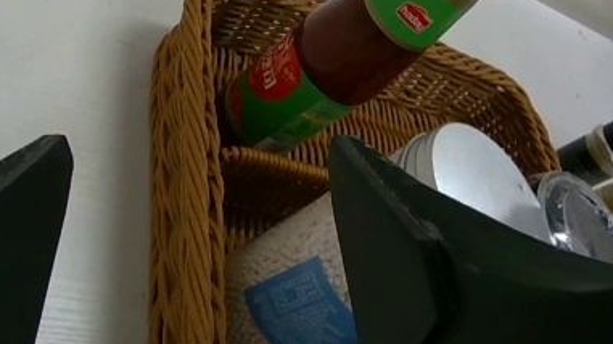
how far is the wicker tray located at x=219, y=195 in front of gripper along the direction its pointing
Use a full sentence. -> For the fingertips to be even with the wicker tray located at x=219, y=195, the arm must advance 5.5 cm.
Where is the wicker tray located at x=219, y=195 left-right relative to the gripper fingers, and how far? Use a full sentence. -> Taken left-right from the claw, the wicker tray located at x=219, y=195 is located 0.6 cm right.
